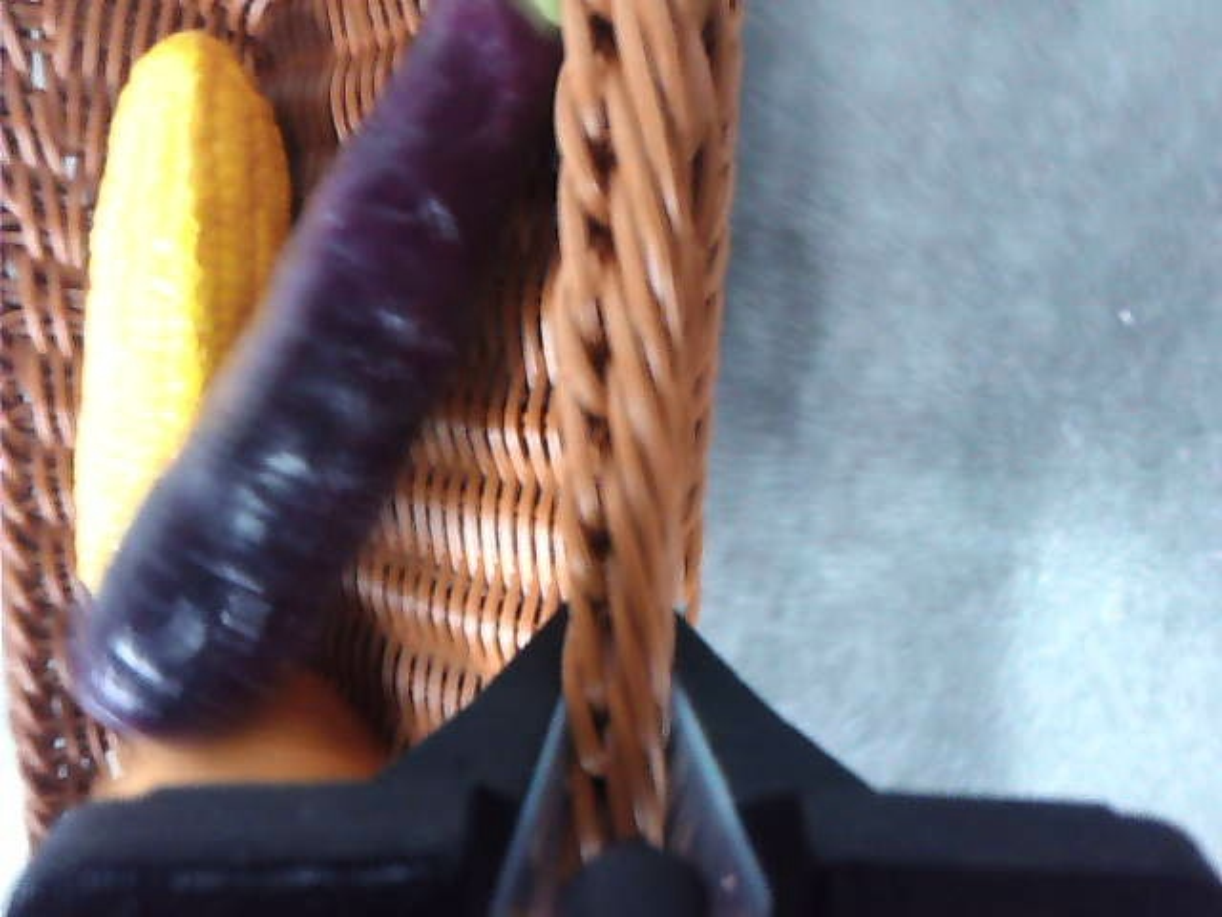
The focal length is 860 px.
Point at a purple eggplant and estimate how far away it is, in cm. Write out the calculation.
Pixel: (327, 402)
Edges: (250, 331), (421, 425)
Size in the image = √((421 − 250)² + (425 − 331)²) = 195 px
True size ≈ 3.1 cm
Distance = focal length × true size ÷ size in the image = 860 × 3.1 ÷ 195 = 13.7 cm
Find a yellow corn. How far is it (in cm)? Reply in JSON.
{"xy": [174, 251], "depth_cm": 15.9}
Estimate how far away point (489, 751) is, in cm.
8.6
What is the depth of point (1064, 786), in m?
0.15
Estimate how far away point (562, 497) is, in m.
0.10
